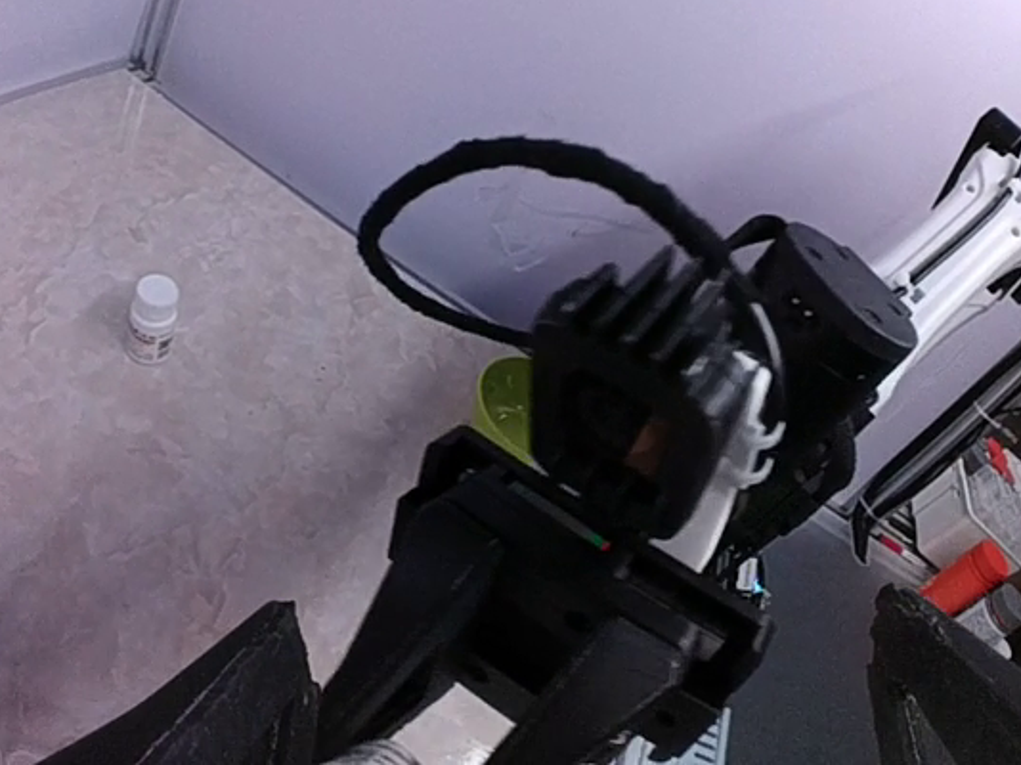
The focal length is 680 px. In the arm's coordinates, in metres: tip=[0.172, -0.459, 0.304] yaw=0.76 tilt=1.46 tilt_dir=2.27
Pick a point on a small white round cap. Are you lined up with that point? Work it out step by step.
Small white round cap: at (155, 297)
Spot straight below the gripper: below the picture
Error right in the picture ≈ -0.181 m
Error up in the picture ≈ 0.266 m
Picture right, in the arm's axes = (cos(yaw), sin(yaw)) = (cos(0.76), sin(0.76)) = (0.725, 0.689)
Picture up, in the arm's axes = (-sin(yaw), cos(yaw)) = (-0.689, 0.725)
Move = error right × picture right + error up × picture up = -0.181 × (0.725, 0.689) + 0.266 × (-0.689, 0.725) = (-0.314, 0.068) m
Target = tip + move = (0.172, -0.459) + (-0.314, 0.068) = (-0.142, -0.391) m
Length of the move = √((-0.314)² + 0.068²) = 0.321 m
Lined up (within 0.02 m)? 0.321 ≥ 0.02, so no
